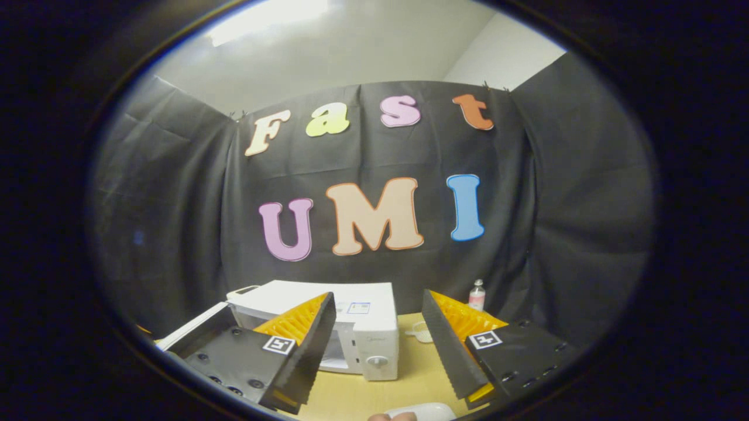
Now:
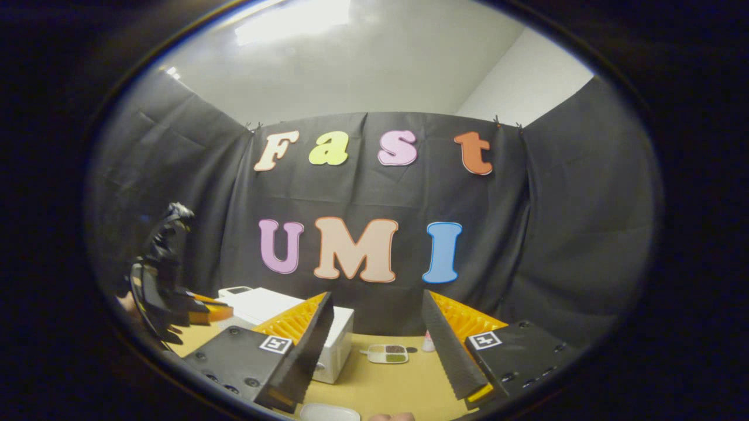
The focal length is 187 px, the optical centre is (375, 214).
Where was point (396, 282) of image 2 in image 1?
[425, 246]
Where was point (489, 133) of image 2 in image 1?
[482, 95]
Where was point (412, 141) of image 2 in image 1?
[412, 104]
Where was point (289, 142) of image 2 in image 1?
[281, 122]
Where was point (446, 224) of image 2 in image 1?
[464, 177]
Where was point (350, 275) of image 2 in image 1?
[374, 245]
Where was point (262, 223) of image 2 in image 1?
[263, 209]
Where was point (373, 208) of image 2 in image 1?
[387, 168]
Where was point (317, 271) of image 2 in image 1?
[336, 248]
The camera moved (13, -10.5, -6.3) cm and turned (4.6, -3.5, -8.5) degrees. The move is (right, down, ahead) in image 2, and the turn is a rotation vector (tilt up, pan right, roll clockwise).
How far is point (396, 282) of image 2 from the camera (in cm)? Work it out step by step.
Match in image 1: (425, 246)
Lens distortion: too large to triangulate
Estimated depth ≈ 74.0 cm
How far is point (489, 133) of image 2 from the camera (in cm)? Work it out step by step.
Match in image 1: (482, 95)
Lens distortion: too large to triangulate
Estimated depth ≈ 82.5 cm
